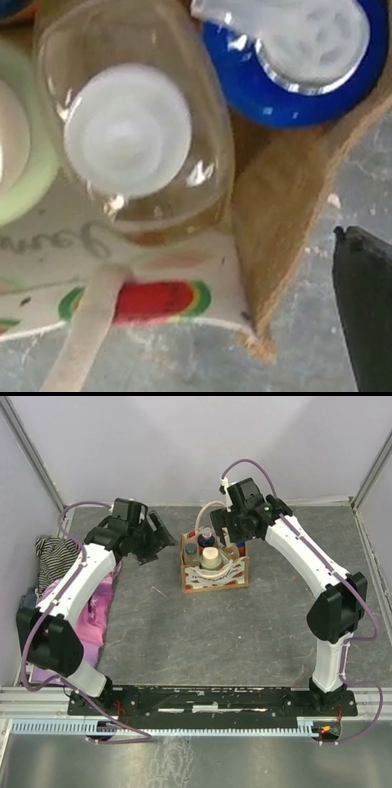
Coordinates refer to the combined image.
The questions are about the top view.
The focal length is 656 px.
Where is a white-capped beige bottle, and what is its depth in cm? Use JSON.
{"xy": [126, 114], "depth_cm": 15.1}
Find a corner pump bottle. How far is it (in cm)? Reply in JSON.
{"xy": [300, 29], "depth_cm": 15.3}
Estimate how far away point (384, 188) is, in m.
0.34
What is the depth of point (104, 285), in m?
0.20
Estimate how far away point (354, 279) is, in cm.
13.4
